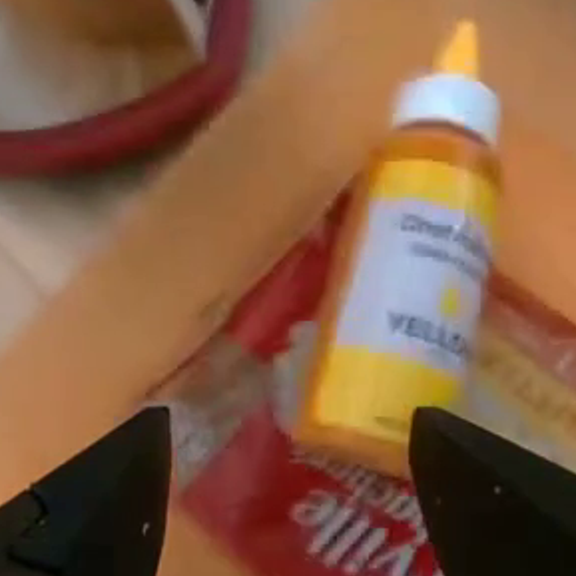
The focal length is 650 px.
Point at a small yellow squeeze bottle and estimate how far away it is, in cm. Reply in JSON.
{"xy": [411, 270], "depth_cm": 14.3}
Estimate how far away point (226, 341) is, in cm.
18.3
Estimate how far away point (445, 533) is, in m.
0.093
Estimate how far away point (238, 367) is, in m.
0.178
